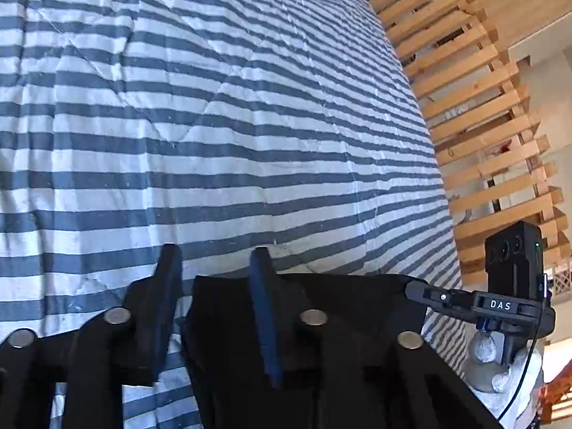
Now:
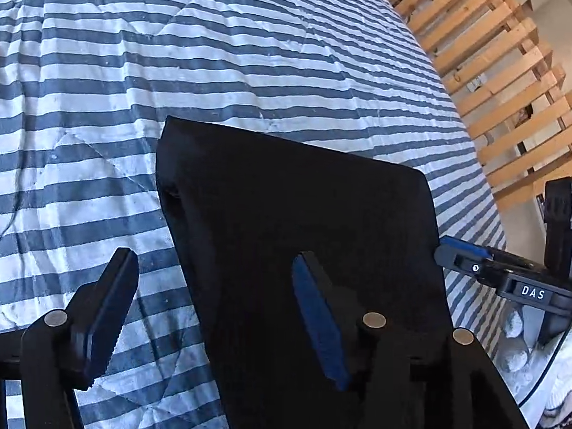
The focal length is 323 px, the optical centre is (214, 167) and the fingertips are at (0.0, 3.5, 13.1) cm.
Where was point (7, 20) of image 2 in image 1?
[9, 108]
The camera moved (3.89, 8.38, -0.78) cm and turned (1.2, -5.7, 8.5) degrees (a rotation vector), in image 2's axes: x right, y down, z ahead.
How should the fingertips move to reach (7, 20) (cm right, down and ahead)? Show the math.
Match in image 1: (9, 108)
Lens distortion: too large to triangulate
Depth ≈ 15.8 cm
Right of the camera ≈ -13.2 cm
Down from the camera ≈ -9.3 cm
Offset = (right, down, depth) − fingertips = (-13.2, -9.3, 15.8) − (0.0, 3.5, 13.1) = (-13.2, -12.8, 2.7) cm
Between the fingers? no
